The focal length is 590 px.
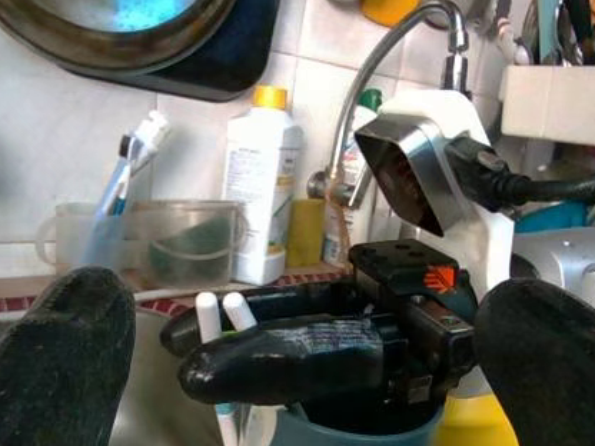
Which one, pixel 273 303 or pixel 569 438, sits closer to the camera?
pixel 569 438

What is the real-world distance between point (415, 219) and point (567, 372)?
0.160 metres

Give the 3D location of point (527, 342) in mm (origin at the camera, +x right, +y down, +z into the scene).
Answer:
(35, 19, 90)

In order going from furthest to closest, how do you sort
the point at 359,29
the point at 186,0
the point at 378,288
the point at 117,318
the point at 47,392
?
the point at 359,29 > the point at 186,0 > the point at 378,288 > the point at 117,318 > the point at 47,392

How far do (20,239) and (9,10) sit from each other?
0.219 metres

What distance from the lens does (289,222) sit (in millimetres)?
764

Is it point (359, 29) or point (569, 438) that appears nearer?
point (569, 438)

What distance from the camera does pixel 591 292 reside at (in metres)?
0.238

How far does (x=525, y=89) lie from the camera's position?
829mm

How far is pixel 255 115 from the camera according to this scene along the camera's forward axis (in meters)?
0.653

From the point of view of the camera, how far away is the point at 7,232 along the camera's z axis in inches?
22.35

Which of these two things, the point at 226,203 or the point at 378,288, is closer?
the point at 378,288

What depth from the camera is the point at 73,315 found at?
0.256ft

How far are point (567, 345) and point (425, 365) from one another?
4.89 inches

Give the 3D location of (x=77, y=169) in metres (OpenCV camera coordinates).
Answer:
(-0.233, -0.057, 0.601)

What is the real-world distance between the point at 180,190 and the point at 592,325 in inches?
24.94

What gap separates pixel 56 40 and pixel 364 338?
45.7 cm

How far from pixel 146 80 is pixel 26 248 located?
217mm

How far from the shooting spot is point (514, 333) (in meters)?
0.094

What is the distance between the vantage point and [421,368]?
0.661 ft

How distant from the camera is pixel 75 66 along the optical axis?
0.555m

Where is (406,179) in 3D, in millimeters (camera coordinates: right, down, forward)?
(41, -16, 221)

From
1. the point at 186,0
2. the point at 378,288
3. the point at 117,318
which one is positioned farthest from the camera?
the point at 186,0
